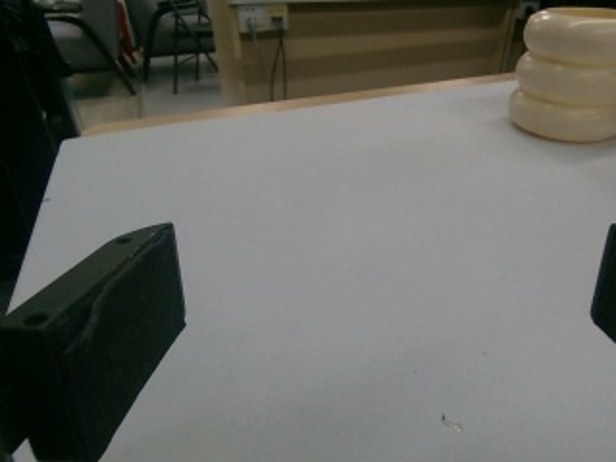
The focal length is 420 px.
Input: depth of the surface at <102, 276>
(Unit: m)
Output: 0.070 meters
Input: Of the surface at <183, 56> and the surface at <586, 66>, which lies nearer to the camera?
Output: the surface at <586, 66>
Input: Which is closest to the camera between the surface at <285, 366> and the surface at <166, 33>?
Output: the surface at <285, 366>
